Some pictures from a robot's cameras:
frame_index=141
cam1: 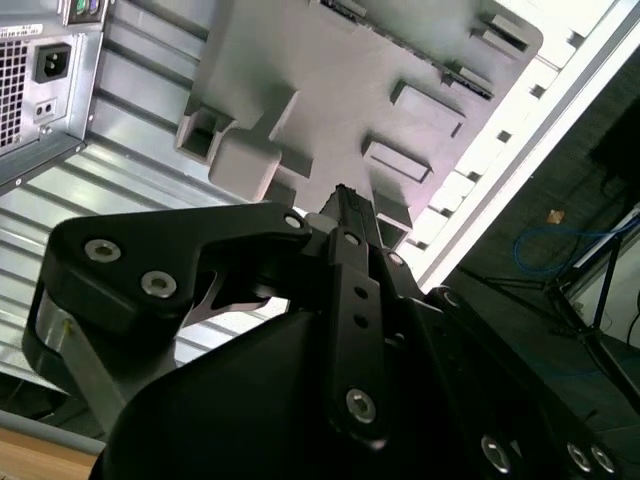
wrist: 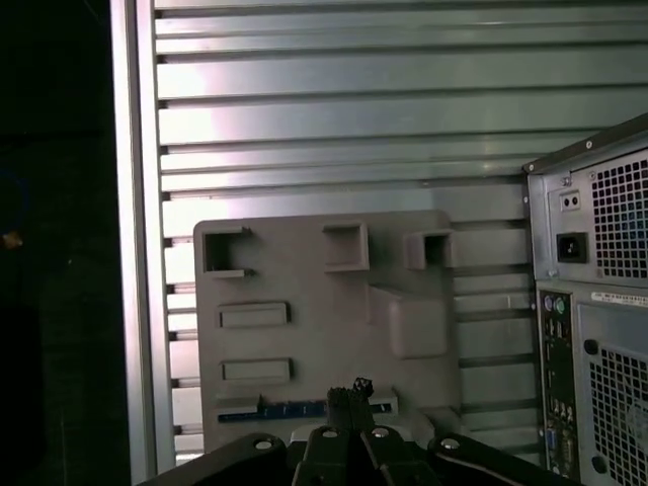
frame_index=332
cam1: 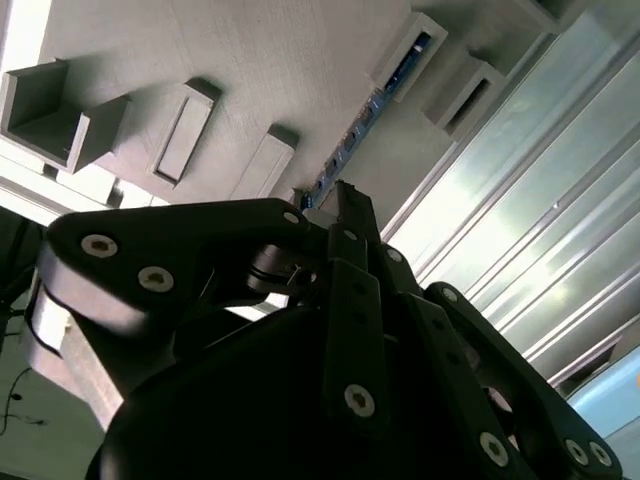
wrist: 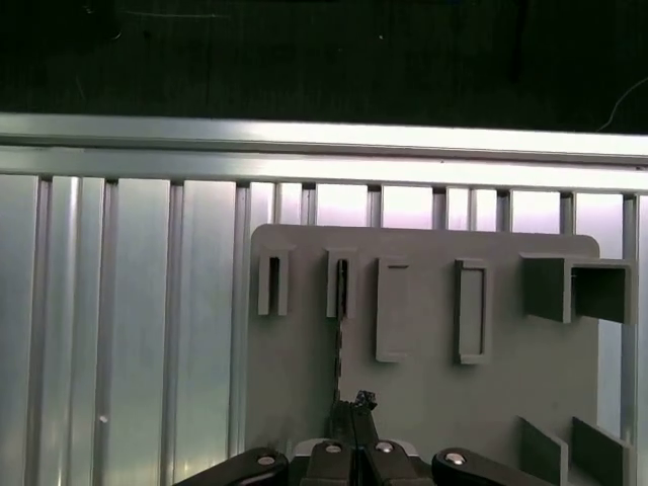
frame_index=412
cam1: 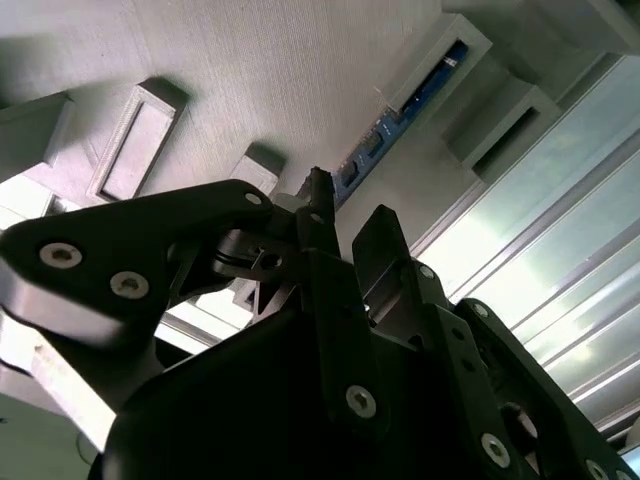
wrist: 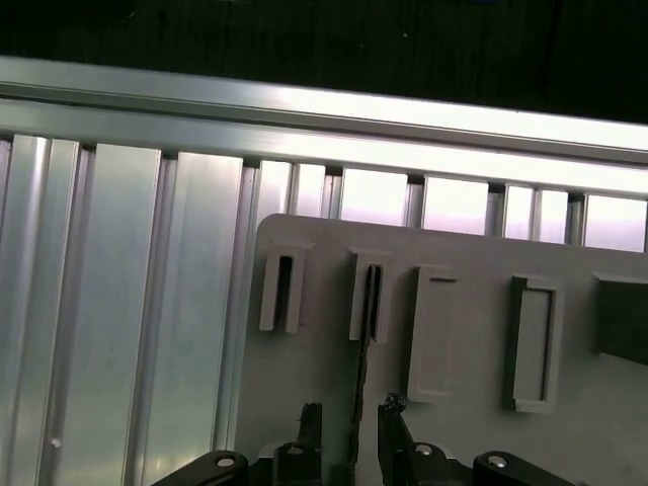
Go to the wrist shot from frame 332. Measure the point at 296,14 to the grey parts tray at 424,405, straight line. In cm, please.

110.0

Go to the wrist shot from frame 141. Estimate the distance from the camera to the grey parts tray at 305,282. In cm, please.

33.7

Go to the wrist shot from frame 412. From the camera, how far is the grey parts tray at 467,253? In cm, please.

18.5

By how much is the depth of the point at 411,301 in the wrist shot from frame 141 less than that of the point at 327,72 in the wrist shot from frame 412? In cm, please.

79.9

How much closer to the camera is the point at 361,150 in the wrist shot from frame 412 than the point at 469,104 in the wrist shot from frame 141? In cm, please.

16.1

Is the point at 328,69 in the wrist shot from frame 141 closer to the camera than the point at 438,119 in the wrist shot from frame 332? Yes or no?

yes

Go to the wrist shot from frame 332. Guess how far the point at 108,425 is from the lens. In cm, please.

23.7

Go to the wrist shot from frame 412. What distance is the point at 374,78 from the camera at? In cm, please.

100.7

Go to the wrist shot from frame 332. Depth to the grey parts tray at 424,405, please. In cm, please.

23.4

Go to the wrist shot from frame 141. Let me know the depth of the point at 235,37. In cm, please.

34.8

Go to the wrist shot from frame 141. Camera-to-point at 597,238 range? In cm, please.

28.8

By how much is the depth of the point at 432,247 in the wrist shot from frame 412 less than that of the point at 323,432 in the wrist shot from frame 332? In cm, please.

4.7

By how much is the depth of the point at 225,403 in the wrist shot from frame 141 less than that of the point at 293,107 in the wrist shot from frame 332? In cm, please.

72.7

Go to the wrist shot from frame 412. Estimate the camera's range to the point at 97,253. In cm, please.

18.9

